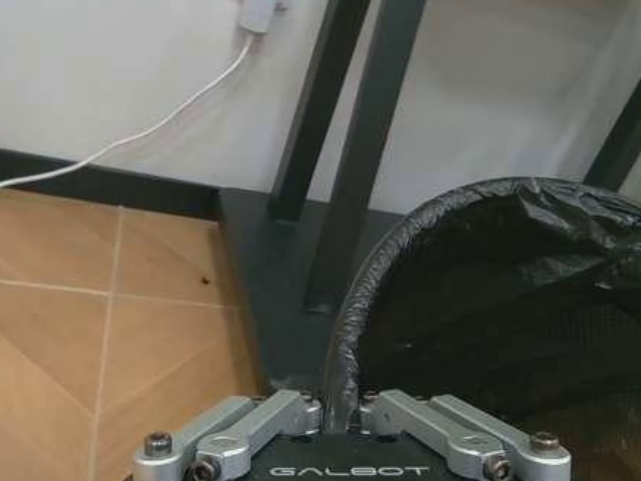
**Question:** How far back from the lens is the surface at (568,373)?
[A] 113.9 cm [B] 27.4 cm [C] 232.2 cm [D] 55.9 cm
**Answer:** [B] 27.4 cm

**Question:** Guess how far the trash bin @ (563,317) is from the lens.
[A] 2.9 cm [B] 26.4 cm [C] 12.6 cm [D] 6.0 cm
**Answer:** [B] 26.4 cm

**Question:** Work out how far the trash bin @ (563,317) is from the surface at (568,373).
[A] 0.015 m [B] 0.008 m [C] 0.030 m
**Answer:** [C] 0.030 m

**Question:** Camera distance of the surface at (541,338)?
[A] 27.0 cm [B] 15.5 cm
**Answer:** [A] 27.0 cm

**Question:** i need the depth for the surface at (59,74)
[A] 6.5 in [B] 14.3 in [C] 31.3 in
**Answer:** [C] 31.3 in

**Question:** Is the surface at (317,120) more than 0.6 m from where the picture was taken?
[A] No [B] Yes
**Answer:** [B] Yes

